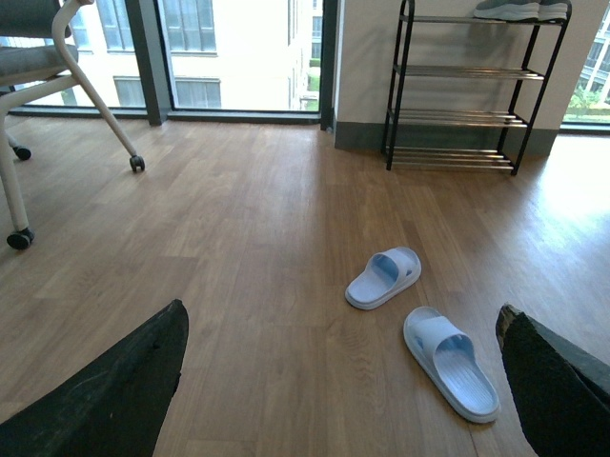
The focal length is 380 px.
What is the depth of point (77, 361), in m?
0.674
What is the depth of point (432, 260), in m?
0.939
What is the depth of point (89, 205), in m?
1.201
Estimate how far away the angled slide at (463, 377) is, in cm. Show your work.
Physical span ≈ 22.4 cm
Opposite edges: (413, 310), (495, 418)
Apparent span = √((495 − 413)² + (418 − 310)²) = 136 px
Depth = focal length × physical span / apparent span = 380 × 22.4 / 136 = 62.6 cm
